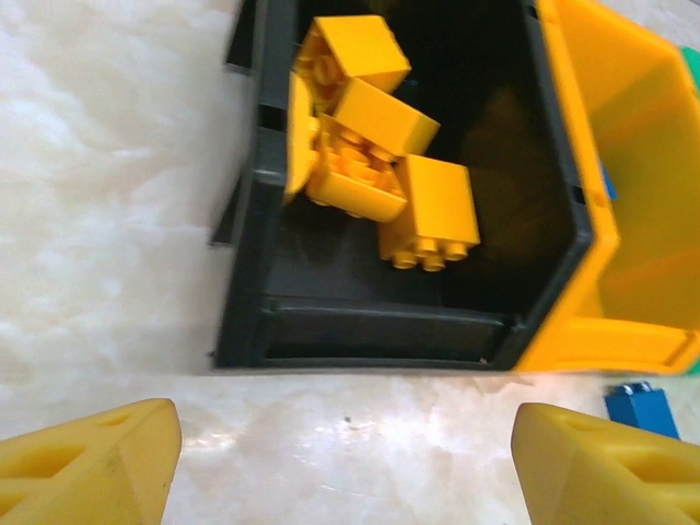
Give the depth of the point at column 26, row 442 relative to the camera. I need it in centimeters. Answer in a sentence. As far as I can tell, the point at column 26, row 442 is 7.1 cm from the camera.
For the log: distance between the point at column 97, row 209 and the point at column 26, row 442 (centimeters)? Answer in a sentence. Going straight from the point at column 97, row 209 to the point at column 26, row 442 covers 10.7 cm.
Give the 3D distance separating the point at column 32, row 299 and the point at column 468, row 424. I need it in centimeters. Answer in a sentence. The distance from the point at column 32, row 299 to the point at column 468, row 424 is 18.0 cm.
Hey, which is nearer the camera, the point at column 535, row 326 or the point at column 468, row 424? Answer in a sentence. Of the point at column 535, row 326 and the point at column 468, row 424, the camera is closer to the point at column 535, row 326.
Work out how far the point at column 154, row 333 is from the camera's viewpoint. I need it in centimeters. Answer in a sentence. The depth of the point at column 154, row 333 is 15.3 cm.
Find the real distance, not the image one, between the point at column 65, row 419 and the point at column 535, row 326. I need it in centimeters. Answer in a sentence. The point at column 65, row 419 and the point at column 535, row 326 sit about 16.5 cm from each other.
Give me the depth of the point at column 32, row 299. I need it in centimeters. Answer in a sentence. Relative to the camera, the point at column 32, row 299 sits at a depth of 14.0 cm.
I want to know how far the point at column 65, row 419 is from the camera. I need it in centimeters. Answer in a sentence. The depth of the point at column 65, row 419 is 13.4 cm.
